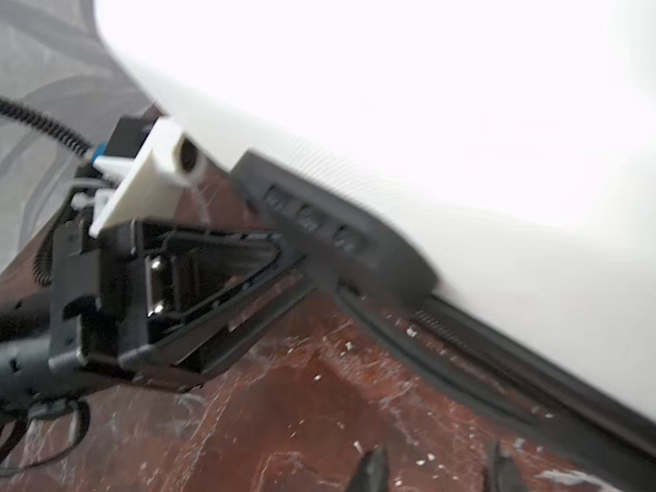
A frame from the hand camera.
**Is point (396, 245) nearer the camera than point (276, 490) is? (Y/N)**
Y

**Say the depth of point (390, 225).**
around 115 mm

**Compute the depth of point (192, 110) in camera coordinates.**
around 166 mm

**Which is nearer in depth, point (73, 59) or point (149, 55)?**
point (149, 55)

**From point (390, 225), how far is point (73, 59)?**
around 648 mm

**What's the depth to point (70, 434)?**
around 421 mm

